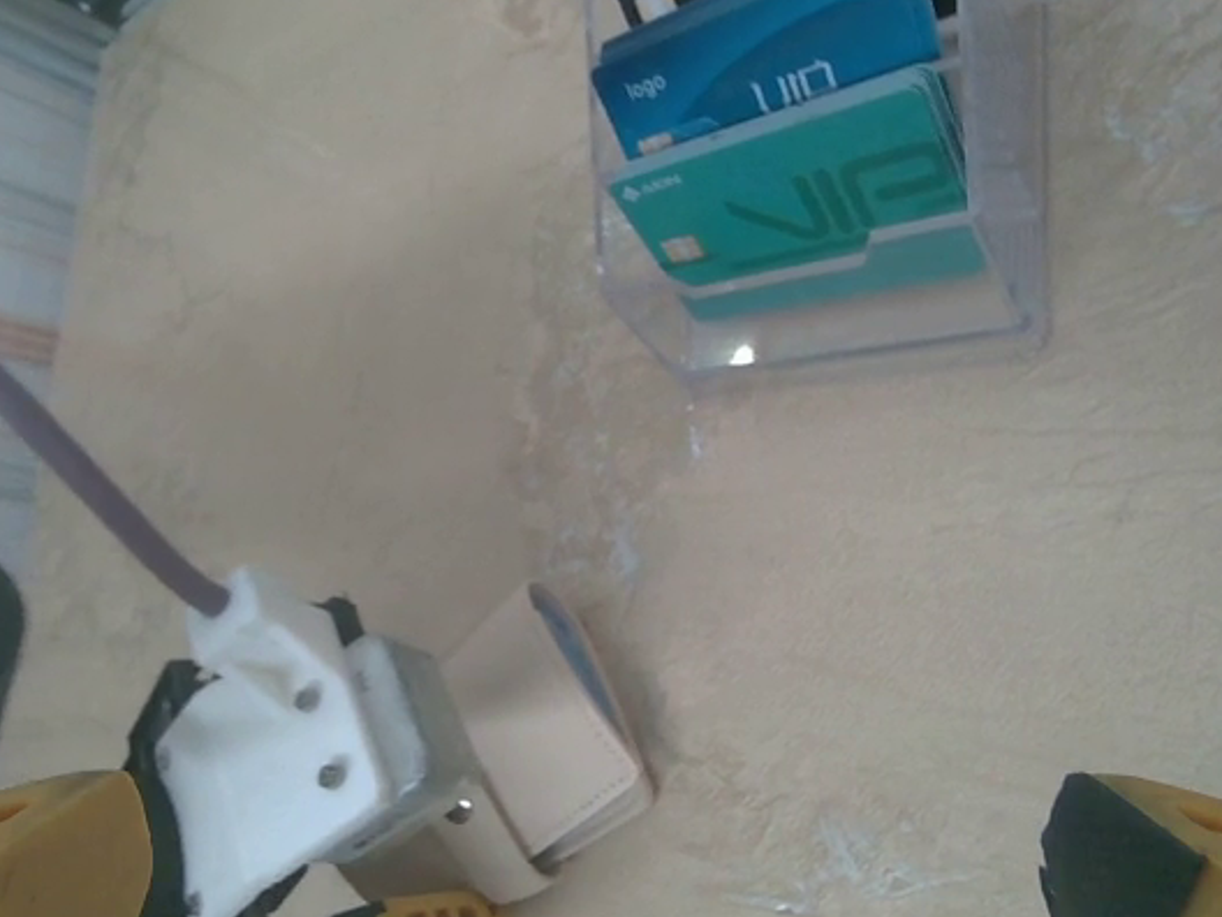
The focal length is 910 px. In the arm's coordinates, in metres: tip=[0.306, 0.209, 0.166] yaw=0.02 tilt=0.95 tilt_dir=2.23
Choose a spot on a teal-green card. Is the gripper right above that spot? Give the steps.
Teal-green card: at (785, 191)
Spot straight below the gripper: (1029, 760)
Gap right in the picture ~ -0.030 m
Gap up in the picture ~ 0.137 m
Picture right, in the arm's axes = (cos(yaw), sin(yaw)) = (cos(0.02), sin(0.02)) = (1.000, 0.020)
Picture up, in the arm's axes = (-sin(yaw), cos(yaw)) = (-0.020, 1.000)
Move = gap right * picture right + gap up * picture up = -0.030 * (1.000, 0.020) + 0.137 * (-0.020, 1.000) = (-0.033, 0.136) m
Target = tip + move = (0.306, 0.209) + (-0.033, 0.136) = (0.273, 0.345) m
Length of the move = sqrt((-0.033)**2 + 0.136**2) = 0.140 m
Lined up (within 0.02 m)? 0.140 >= 0.02, so no
